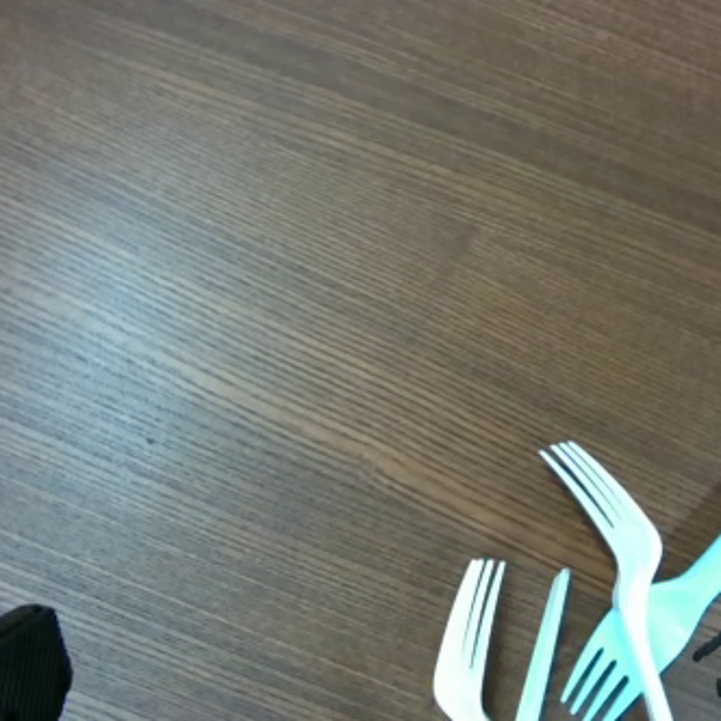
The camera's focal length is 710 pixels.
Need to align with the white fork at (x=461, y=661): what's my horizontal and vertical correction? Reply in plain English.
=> You point straight at the white fork at (x=461, y=661) after moving 0.8 inches right and 4.2 inches down.
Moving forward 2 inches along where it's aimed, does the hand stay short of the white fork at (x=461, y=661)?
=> yes
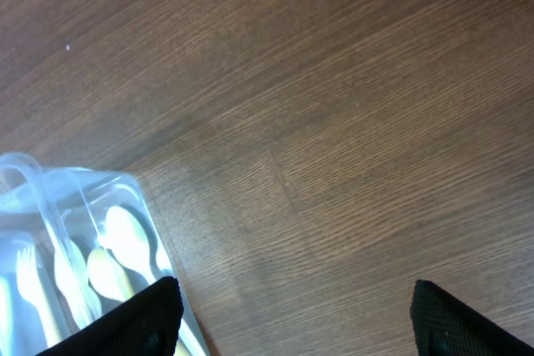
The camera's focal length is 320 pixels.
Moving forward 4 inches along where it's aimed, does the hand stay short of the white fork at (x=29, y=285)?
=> yes
